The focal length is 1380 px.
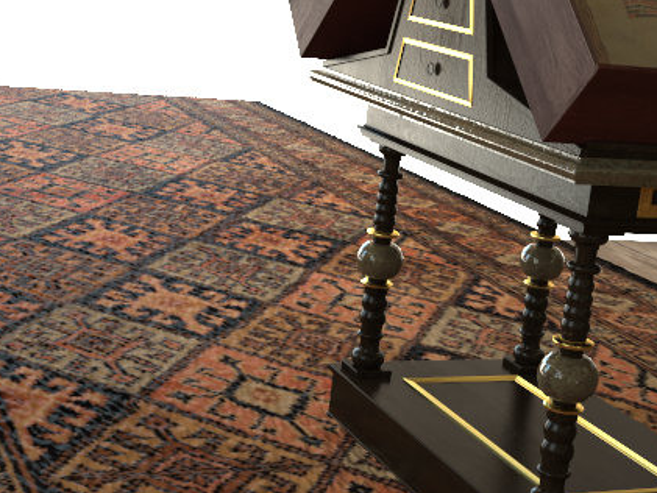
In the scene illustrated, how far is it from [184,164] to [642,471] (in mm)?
5492

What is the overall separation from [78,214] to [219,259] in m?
1.01

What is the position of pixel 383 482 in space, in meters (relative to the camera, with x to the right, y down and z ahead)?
(0.17, 0.71, 4.25)

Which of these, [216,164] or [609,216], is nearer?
[609,216]

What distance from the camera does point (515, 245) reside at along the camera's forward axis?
25.6 ft

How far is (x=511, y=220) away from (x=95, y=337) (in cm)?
380

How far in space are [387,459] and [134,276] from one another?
7.25ft

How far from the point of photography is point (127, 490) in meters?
3.98

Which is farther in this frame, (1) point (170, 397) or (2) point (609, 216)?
(1) point (170, 397)

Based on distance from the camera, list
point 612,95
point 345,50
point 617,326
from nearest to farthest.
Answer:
point 612,95
point 345,50
point 617,326

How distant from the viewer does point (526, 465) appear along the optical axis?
4033mm

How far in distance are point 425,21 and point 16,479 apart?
5.71ft

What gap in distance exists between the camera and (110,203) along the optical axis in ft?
25.2

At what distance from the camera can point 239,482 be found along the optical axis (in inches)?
162

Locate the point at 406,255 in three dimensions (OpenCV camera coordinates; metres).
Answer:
(0.41, 0.04, 7.27)

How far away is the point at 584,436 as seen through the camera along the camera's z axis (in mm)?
4334

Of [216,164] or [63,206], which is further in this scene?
[216,164]

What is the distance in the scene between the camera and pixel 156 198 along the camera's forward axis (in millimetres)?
7950

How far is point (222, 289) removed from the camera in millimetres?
6206

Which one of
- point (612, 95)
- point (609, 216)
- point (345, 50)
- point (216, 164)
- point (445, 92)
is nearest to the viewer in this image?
point (612, 95)

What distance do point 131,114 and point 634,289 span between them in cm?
519

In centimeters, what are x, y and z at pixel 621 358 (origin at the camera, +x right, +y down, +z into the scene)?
(124, 47, 586)

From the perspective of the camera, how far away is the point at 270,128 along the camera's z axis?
36.5 ft
